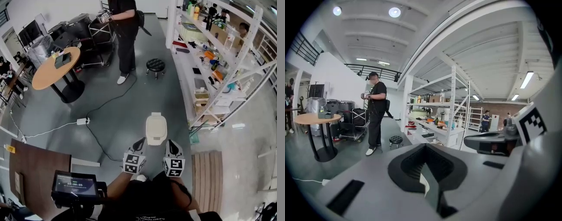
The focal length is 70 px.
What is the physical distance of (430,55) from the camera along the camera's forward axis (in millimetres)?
1282

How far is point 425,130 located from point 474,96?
3.521m

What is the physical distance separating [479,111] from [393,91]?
706.4 centimetres

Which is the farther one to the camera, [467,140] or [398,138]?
[398,138]

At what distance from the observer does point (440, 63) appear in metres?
1.814

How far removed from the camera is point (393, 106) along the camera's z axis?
16.709 ft

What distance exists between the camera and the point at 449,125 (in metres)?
0.823

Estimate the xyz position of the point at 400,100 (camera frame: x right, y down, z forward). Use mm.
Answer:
(-2002, -842, 5346)

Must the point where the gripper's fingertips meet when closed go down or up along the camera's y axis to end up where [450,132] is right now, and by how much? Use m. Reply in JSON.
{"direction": "down", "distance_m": 0.236}

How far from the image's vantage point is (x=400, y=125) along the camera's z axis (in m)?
3.518

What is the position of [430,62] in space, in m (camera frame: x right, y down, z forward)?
(0.201, -1.571, 1.813)

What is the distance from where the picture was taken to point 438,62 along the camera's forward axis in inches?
70.24

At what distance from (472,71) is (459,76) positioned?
1.740 meters

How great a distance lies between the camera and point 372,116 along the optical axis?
1.069 m

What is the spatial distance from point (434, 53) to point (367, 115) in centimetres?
303.8

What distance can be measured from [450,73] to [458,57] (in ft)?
3.016

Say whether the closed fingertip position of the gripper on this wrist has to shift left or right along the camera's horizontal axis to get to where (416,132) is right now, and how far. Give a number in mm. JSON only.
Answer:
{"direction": "left", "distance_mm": 218}

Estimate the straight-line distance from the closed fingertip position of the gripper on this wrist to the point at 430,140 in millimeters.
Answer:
1303

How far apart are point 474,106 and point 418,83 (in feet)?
15.484

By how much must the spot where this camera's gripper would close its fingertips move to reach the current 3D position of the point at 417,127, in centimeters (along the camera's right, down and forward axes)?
(-21.8, 55.7, 219.5)

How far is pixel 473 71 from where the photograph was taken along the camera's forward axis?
1794mm

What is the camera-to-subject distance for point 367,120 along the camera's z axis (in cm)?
222.8

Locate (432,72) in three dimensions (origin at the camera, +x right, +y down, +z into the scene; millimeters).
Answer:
(342, -1551, 2436)

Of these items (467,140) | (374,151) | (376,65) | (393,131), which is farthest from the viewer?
(376,65)

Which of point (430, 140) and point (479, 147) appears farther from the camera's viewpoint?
point (430, 140)

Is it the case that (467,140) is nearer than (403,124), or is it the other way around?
(467,140)

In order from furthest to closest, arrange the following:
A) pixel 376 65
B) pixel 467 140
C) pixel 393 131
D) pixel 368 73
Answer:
1. pixel 376 65
2. pixel 368 73
3. pixel 393 131
4. pixel 467 140
